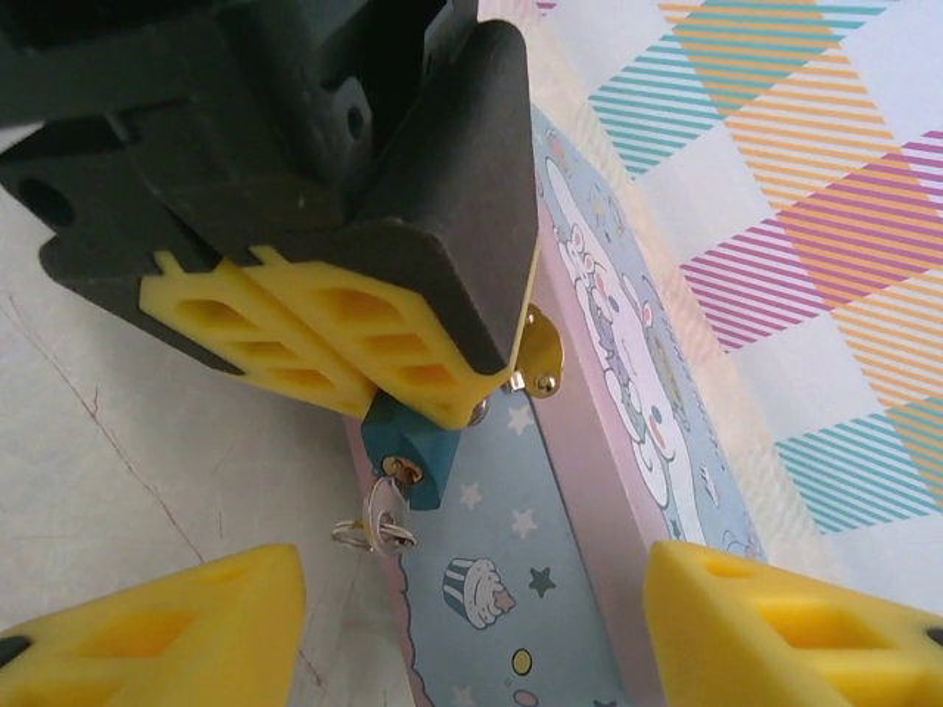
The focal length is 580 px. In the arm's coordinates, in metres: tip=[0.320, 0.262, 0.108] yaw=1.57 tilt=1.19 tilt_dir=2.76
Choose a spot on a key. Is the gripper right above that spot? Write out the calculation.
Key: at (389, 505)
Going straight down, the gripper lands at: (226, 635)
Offset right in the image ≈ -0.006 m (measured in the arm's xy plane; from this camera angle, the point appears right of the landing spot)
Offset up in the image ≈ 0.013 m
Image right, in the arm's axes = (cos(yaw), sin(yaw)) = (cos(1.57), sin(1.57)) = (0.001, 1.000)
Image up, in the arm's axes = (-sin(yaw), cos(yaw)) = (-1.000, 0.001)
Move = offset right * image right + offset up * image up = -0.006 * (0.001, 1.000) + 0.013 * (-1.000, 0.001) = (-0.013, -0.006) m
New position = tip + move = (0.320, 0.262) + (-0.013, -0.006) = (0.307, 0.256) m
Length of the move = sqrt((-0.013)^2 + (-0.006)^2) = 0.014 m
Lined up (within 0.02 m)? 0.014 < 0.02, so yes
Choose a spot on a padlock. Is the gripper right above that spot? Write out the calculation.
Padlock: at (401, 442)
Going straight down, the gripper lands at: (226, 635)
Offset right in the image ≈ -0.010 m (measured in the arm's xy plane; from this camera angle, the point appears right of the landing spot)
Offset up in the image ≈ 0.022 m
Image right, in the arm's axes = (cos(yaw), sin(yaw)) = (cos(1.57), sin(1.57)) = (0.001, 1.000)
Image up, in the arm's axes = (-sin(yaw), cos(yaw)) = (-1.000, 0.001)
Move = offset right * image right + offset up * image up = -0.010 * (0.001, 1.000) + 0.022 * (-1.000, 0.001) = (-0.022, -0.010) m
New position = tip + move = (0.320, 0.262) + (-0.022, -0.010) = (0.298, 0.252) m
Length of the move = sqrt((-0.022)^2 + (-0.010)^2) = 0.024 m
Lined up (within 0.02 m)? 0.024 >= 0.02, so no
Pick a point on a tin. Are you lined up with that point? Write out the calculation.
Tin: at (626, 442)
Going straight down, the gripper lands at: (226, 635)
Offset right in the image ≈ 0.045 m
Offset up in the image ≈ 0.035 m
Image right, in the arm's axes = (cos(yaw), sin(yaw)) = (cos(1.57), sin(1.57)) = (0.001, 1.000)
Image up, in the arm's axes = (-sin(yaw), cos(yaw)) = (-1.000, 0.001)
Move = offset right * image right + offset up * image up = 0.045 * (0.001, 1.000) + 0.035 * (-1.000, 0.001) = (-0.035, 0.045) m
New position = tip + move = (0.320, 0.262) + (-0.035, 0.045) = (0.285, 0.307) m
Length of the move = sqrt((-0.035)^2 + 0.045^2) = 0.057 m
Lined up (within 0.02 m)? 0.057 >= 0.02, so no
